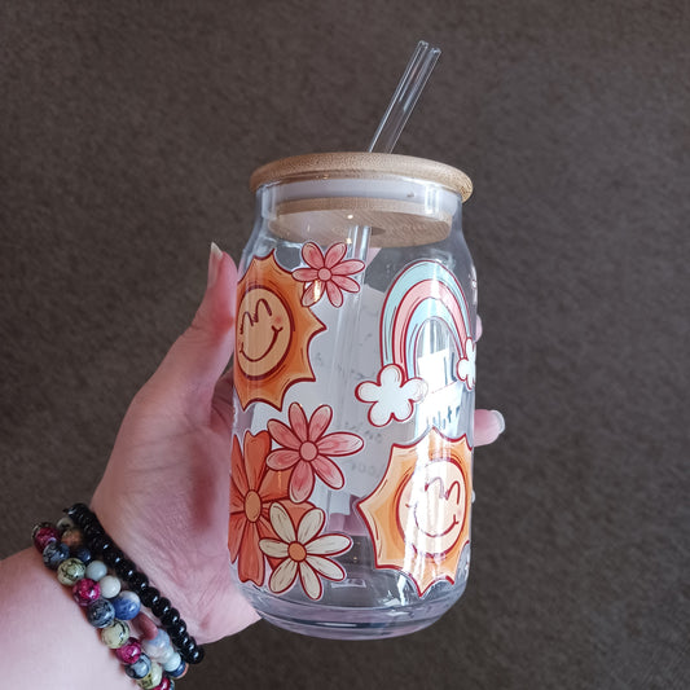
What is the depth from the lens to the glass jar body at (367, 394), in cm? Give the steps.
Opposite edges: (360, 152), (348, 638)
True span across the line of sight ~ 14.6 cm
Span in the image = sqrt((360 - 348)**2 + (638 - 152)**2) = 486 px
Focal length ~ 750 px
Distance = focal length * true span / span in the image = 750 * 14.6 / 486 = 22.5 cm
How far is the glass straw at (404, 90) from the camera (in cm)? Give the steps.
Opposite edges: (431, 44), (378, 153)
True span across the line of sight ~ 4.0 cm
Span in the image = sqrt((431 - 378)**2 + (153 - 44)**2) = 121 px
Distance = focal length * true span / span in the image = 750 * 4.0 / 121 = 24.8 cm
